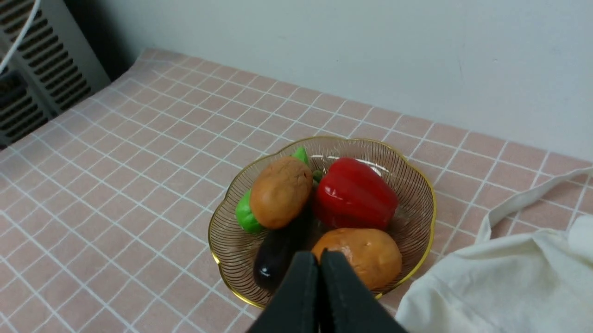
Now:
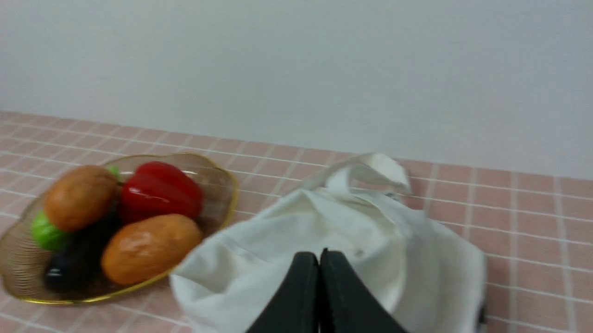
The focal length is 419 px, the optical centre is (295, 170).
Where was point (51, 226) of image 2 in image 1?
[254, 218]
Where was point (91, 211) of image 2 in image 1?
[292, 211]
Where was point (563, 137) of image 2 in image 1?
out of view
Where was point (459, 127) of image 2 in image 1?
out of view
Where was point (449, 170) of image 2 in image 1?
out of view
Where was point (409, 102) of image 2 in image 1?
out of view
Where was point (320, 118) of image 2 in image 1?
[537, 110]
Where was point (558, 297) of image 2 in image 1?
out of view
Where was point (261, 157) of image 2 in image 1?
[454, 147]
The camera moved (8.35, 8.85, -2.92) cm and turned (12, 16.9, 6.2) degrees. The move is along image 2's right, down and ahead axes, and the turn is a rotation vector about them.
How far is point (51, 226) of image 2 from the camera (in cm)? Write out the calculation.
Same point in image 1: (254, 218)
Lens distortion: small
Corrected for the turn = (254, 218) rotated by (-12, -16.9, -6.2) degrees = (127, 331)
Shift in y = 331 - 226 = 105 px
Pixels from centre = 331 - 170 = 161 px
Depth = (focal length * move down - pixels from centre * move ahead) / shift = (419 * 8.85 - 161 * (-2.92)) / 105 = (3708.15 - (-470.12)) / 105 = 4178.27 / 105 = 39.8 cm
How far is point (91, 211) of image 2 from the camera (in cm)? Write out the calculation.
Same point in image 1: (292, 211)
Lens distortion: small
Corrected for the turn = (292, 211) rotated by (-12, -16.9, -6.2) degrees = (171, 315)
Shift in y = 315 - 211 = 104 px
Pixels from centre = 315 - 170 = 145 px
Depth = (focal length * move down - pixels from centre * move ahead) / shift = (419 * 8.85 - 145 * (-2.92)) / 104 = (3708.15 - (-423.4)) / 104 = 4131.55 / 104 = 39.7 cm
